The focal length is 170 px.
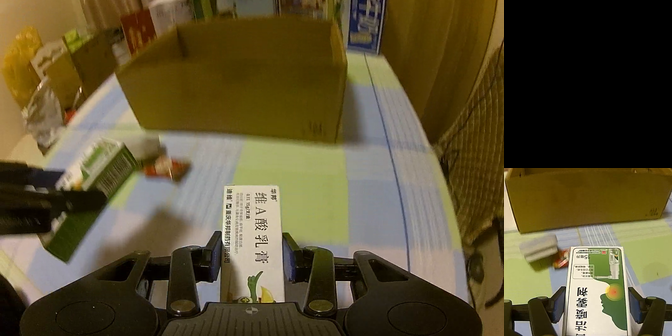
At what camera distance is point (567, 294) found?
13.8cm

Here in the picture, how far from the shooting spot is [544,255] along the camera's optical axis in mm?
263

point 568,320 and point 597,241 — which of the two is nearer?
point 568,320

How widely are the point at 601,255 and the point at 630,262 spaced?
15.9 cm

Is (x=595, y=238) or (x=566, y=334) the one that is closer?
(x=566, y=334)

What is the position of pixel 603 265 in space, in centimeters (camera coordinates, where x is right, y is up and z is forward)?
(1.4, -1.3, 15.5)

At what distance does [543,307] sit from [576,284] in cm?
5.7

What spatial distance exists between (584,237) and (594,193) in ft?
0.295

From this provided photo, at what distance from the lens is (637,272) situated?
0.963 feet

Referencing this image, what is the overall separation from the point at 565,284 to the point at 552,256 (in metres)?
0.060

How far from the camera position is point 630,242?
340 millimetres

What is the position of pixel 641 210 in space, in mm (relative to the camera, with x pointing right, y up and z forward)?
(115, 92, 353)

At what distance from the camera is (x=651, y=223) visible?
379 mm

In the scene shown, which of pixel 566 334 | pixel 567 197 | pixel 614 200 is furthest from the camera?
pixel 614 200

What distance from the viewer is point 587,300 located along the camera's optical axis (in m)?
0.134

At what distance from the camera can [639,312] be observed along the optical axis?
0.098 metres

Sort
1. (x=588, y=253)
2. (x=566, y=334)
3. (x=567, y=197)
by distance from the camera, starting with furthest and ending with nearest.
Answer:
(x=567, y=197), (x=588, y=253), (x=566, y=334)

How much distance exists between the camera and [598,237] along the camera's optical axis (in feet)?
1.123

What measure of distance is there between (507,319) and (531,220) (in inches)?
10.51

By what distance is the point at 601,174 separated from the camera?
0.865ft

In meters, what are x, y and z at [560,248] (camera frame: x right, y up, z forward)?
(-0.052, 0.006, 0.319)
